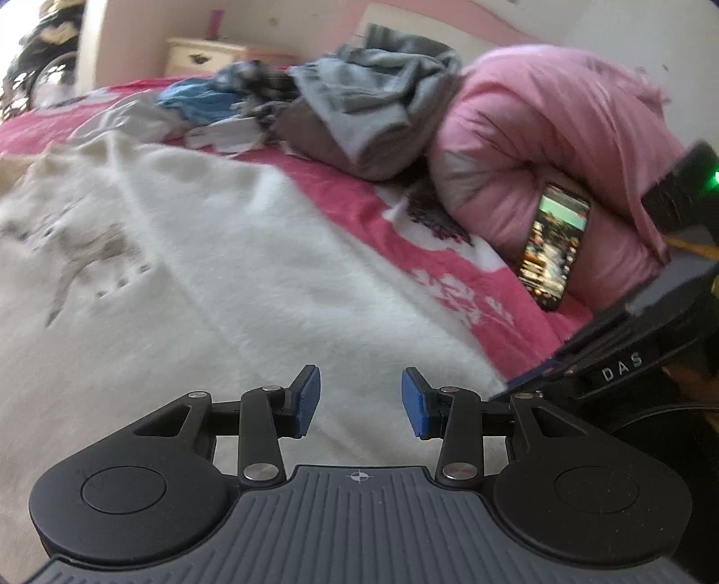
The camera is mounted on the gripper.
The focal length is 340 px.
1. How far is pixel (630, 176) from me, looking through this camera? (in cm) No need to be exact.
Roughly 31 cm.
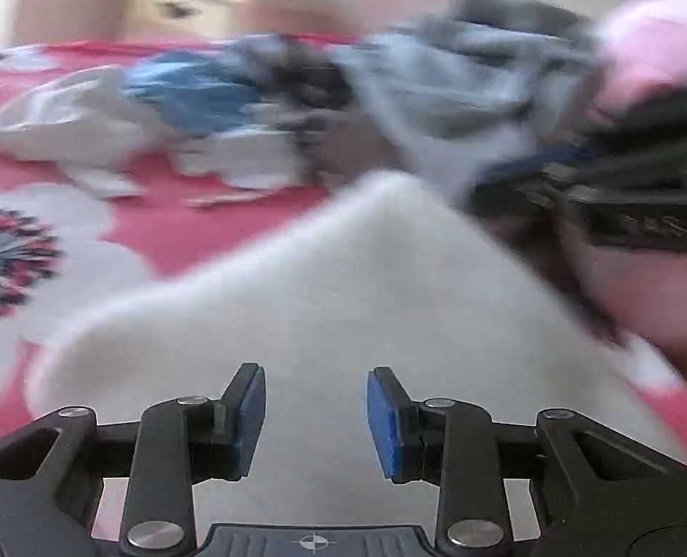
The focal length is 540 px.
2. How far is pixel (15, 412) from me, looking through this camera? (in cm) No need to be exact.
Roughly 21 cm.
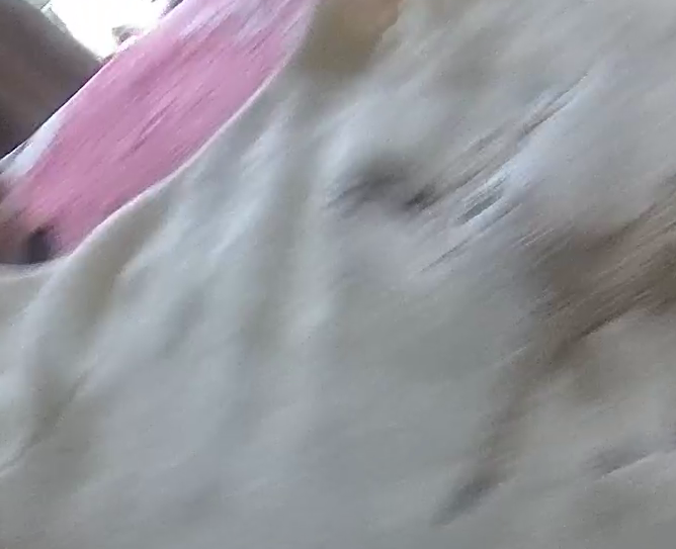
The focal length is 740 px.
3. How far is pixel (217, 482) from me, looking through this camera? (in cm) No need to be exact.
Roughly 24 cm.
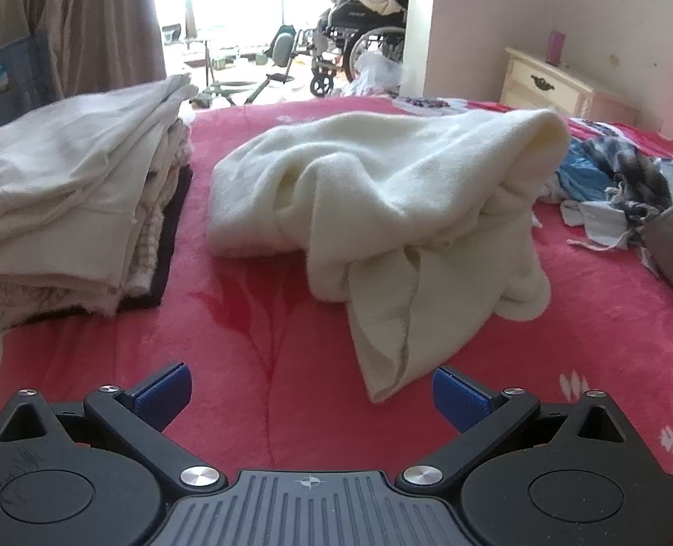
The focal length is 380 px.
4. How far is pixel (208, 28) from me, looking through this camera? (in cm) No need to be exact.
Roughly 168 cm.
